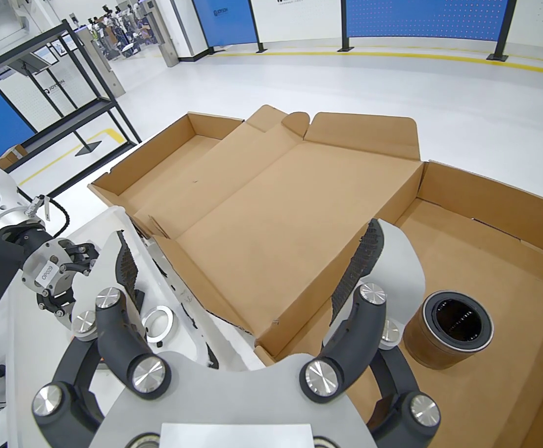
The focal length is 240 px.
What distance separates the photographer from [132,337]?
65 mm

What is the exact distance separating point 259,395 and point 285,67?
3.208 m

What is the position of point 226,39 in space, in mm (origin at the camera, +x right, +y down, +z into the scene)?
(-704, -2836, 3475)

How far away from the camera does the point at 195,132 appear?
641 mm

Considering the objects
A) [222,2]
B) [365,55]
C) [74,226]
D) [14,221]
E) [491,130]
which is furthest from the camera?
[222,2]

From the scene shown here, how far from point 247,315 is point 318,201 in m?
0.176

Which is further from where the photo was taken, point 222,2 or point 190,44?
point 190,44

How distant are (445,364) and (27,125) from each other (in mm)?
5025

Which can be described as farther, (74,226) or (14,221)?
(74,226)

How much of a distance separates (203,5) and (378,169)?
14.653 feet

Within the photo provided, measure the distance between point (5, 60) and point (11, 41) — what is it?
5106 mm

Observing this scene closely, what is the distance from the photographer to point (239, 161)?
43.7 centimetres

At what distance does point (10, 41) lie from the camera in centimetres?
349.4

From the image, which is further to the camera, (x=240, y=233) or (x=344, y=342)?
(x=240, y=233)

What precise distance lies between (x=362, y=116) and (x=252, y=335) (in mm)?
341

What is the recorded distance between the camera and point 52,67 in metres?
2.987

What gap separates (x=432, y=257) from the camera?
1.009 feet

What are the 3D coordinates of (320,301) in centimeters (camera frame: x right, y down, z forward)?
(5.1, 8.9, 27.3)

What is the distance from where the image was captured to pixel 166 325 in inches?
12.09

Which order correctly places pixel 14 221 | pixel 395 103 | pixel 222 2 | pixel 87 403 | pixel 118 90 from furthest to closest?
pixel 118 90 > pixel 222 2 > pixel 395 103 > pixel 14 221 > pixel 87 403

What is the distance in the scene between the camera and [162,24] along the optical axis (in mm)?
3704

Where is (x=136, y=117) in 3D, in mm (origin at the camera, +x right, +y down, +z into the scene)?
(-1812, -1404, 2922)

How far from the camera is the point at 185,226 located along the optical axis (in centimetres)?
36.7
